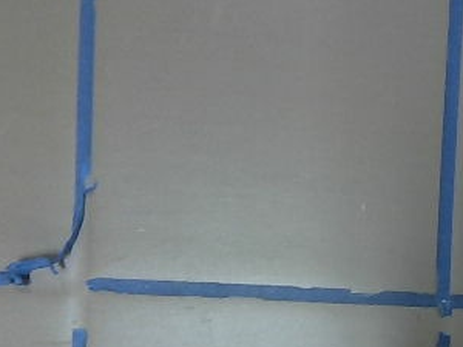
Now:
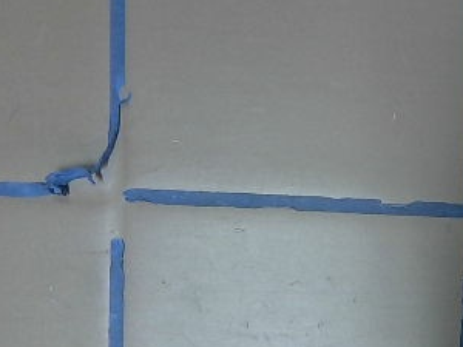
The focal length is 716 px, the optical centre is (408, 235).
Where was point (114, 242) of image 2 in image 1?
[77, 333]
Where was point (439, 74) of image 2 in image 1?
[409, 165]
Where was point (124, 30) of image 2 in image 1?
[92, 119]
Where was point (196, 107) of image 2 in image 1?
[164, 196]
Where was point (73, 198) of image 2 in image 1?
[34, 287]
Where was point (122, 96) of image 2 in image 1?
[88, 185]
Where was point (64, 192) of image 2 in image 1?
[25, 281]
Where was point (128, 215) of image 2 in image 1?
[92, 304]
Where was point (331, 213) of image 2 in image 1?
[299, 303]
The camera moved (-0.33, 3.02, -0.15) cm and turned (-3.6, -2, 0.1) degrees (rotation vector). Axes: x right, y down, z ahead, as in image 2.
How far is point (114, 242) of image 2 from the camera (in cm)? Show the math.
In image 1: (77, 333)
Lens distortion: small
Corrected for the turn = (77, 333) rotated by (3.6, 2, -0.1) degrees = (109, 287)
Disparity in y = 287 - 242 = 45 px
Pixels from centre = 287 - 235 = 52 px
Depth = (focal length * move down - pixels from centre * move ahead) / disparity = (716 * 3.02 - 52 * (-0.15)) / 45 = (2162.32 - (-7.8)) / 45 = 2170.12 / 45 = 48.2 cm
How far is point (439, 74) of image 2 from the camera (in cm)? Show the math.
In image 1: (409, 165)
Lens distortion: small
Corrected for the turn = (409, 165) rotated by (3.6, 2, -0.1) degrees = (434, 119)
Disparity in y = 119 - 74 = 45 px
Pixels from centre = 119 - 235 = -116 px
Depth = (focal length * move down - pixels from centre * move ahead) / disparity = (716 * 3.02 - (-116) * (-0.15)) / 45 = (2162.32 - 17.4) / 45 = 2144.92 / 45 = 47.7 cm
